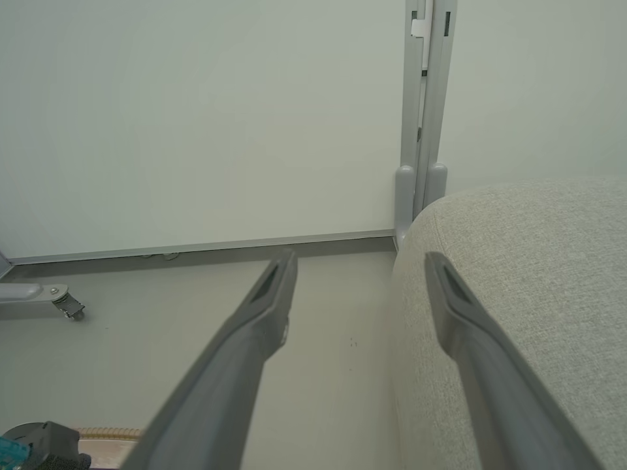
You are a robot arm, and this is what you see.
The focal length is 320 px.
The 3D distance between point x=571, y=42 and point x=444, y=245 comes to 50.1 centimetres.
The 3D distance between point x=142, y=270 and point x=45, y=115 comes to 38.7 centimetres.
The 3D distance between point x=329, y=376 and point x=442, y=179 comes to 44.1 centimetres.
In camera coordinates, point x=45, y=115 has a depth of 61.0 centimetres.
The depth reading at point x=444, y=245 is 29.6 centimetres.
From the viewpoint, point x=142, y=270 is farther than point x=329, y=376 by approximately 29.7 centimetres.
